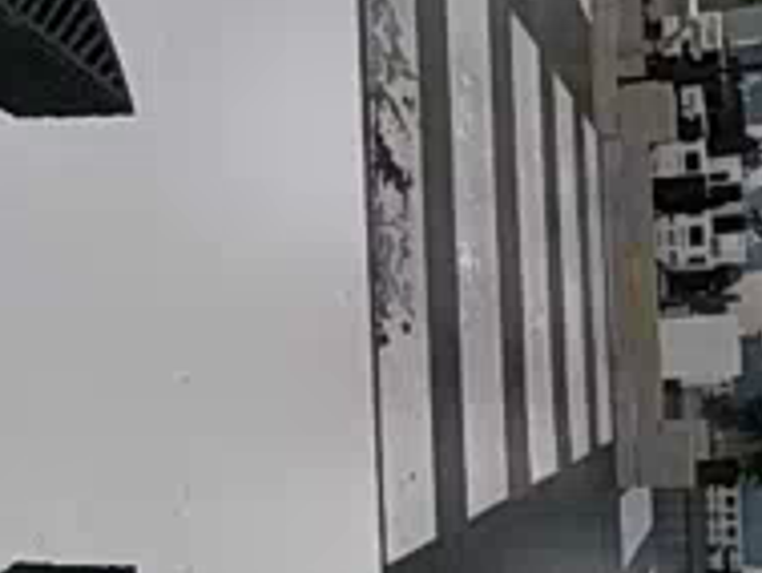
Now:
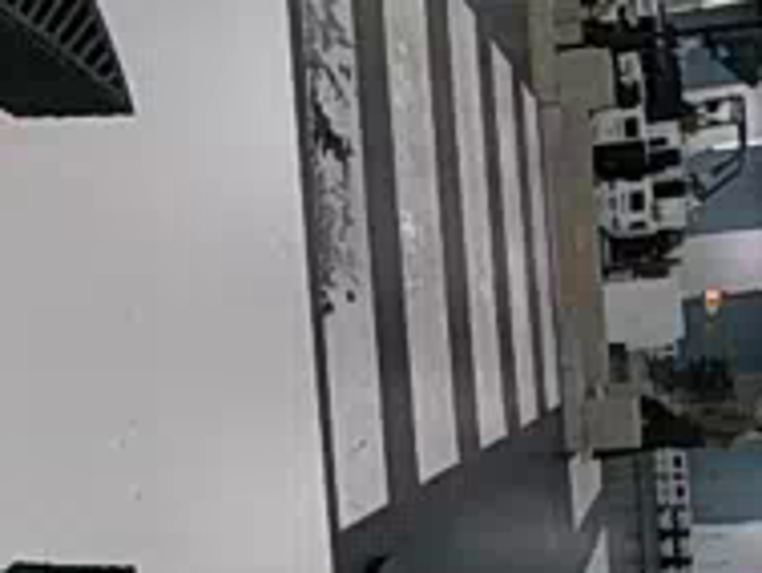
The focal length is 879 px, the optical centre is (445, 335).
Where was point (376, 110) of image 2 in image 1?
[438, 142]
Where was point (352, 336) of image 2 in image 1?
[407, 368]
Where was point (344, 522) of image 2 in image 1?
[392, 556]
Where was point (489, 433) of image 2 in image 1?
[540, 468]
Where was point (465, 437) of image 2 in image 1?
[516, 472]
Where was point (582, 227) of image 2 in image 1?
[640, 261]
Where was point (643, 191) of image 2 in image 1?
[702, 226]
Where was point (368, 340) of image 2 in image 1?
[422, 373]
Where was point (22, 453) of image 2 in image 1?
[68, 534]
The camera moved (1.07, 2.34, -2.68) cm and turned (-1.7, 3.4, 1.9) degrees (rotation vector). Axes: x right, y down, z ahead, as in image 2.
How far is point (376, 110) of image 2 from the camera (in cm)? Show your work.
Same point in image 1: (438, 142)
Lens distortion: small
With the camera's turn undone = (438, 142) rotated by (1.7, -3.4, -1.9) degrees = (379, 115)
Shift in y = 115 - 110 = 5 px, too small to triangulate
Depth ≈ 306.7 cm
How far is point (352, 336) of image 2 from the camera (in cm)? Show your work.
Same point in image 1: (407, 368)
Lens distortion: small
With the camera's turn undone = (407, 368) rotated by (1.7, -3.4, -1.9) degrees = (355, 344)
Shift in y = 344 - 336 = 8 px, too small to triangulate
Depth ≈ 269.1 cm
